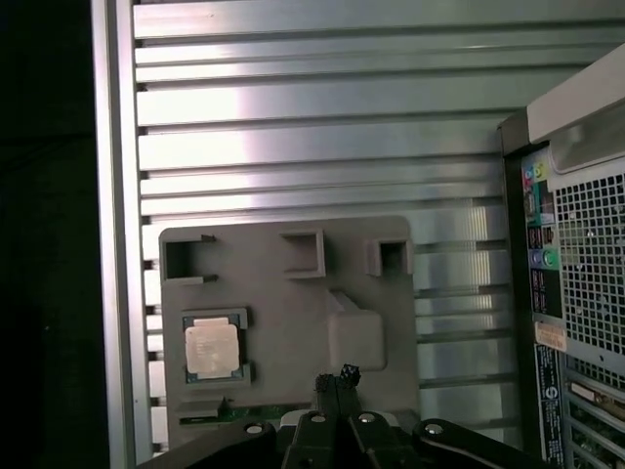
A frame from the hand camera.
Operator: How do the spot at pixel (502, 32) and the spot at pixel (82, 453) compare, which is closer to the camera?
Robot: the spot at pixel (502, 32)
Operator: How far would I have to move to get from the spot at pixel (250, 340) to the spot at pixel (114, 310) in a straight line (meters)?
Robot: 0.123 metres
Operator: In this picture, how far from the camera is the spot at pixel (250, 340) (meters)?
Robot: 0.334 metres
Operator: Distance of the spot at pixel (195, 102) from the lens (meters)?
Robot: 0.345 metres
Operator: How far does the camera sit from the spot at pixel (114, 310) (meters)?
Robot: 0.338 metres
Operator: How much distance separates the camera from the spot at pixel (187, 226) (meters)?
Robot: 0.344 metres
